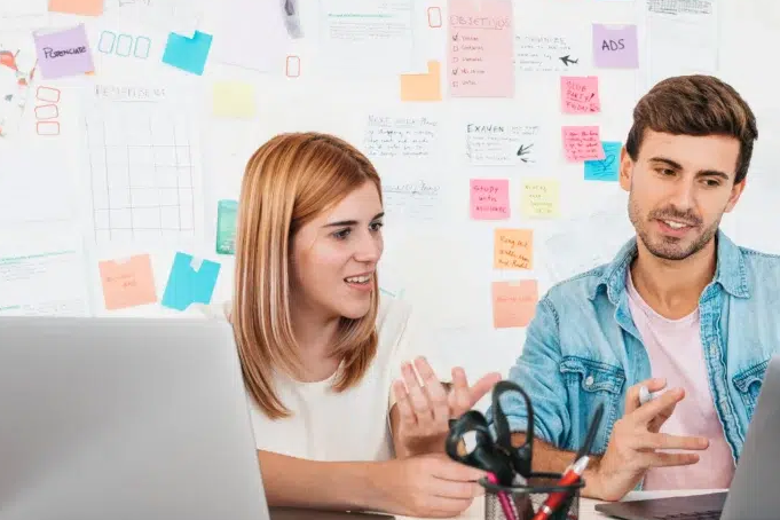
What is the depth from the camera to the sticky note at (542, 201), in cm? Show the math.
Edge pixels: (540, 178), (540, 218)
Real size across the line of sight ≈ 9.4 cm
Size in the image = 218 − 178 = 40 px
Focal length ≈ 1170 px
Distance = focal length × real size / size in the image = 1170 × 9.4 / 40 = 274.9 cm
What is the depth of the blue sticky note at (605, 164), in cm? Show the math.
Edge pixels: (604, 141), (604, 181)
Real size across the line of sight ≈ 9.8 cm
Size in the image = 181 − 141 = 40 px
Distance = focal length × real size / size in the image = 1170 × 9.8 / 40 = 286.6 cm
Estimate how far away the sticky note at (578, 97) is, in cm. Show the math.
Edge pixels: (560, 95), (599, 95)
Real size across the line of sight ≈ 9.3 cm
Size in the image = 599 − 560 = 39 px
Distance = focal length × real size / size in the image = 1170 × 9.3 / 39 = 279.0 cm
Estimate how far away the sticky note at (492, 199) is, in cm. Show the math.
Edge pixels: (489, 178), (489, 220)
Real size across the line of sight ≈ 9.9 cm
Size in the image = 220 − 178 = 42 px
Distance = focal length × real size / size in the image = 1170 × 9.9 / 42 = 275.8 cm
